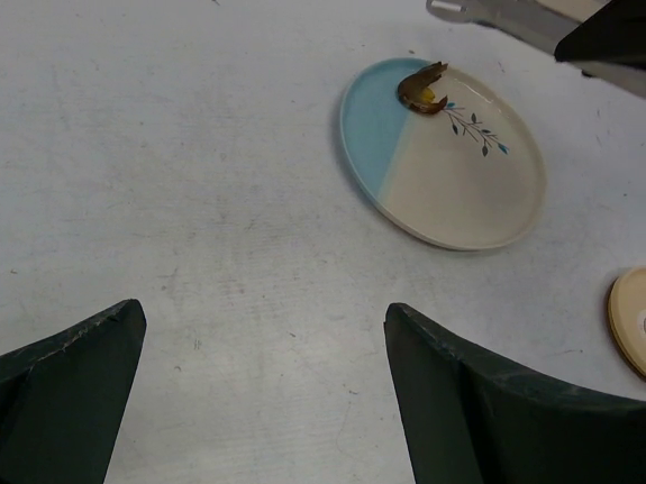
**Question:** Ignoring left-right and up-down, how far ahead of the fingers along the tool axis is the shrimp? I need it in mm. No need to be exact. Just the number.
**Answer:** 311

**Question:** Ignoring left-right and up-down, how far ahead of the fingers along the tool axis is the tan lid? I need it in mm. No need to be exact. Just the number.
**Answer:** 136

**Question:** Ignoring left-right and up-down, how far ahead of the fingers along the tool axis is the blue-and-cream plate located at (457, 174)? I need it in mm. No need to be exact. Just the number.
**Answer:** 233

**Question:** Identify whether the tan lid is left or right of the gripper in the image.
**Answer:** right

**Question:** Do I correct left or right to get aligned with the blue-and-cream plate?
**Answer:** right

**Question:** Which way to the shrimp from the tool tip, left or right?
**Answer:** right

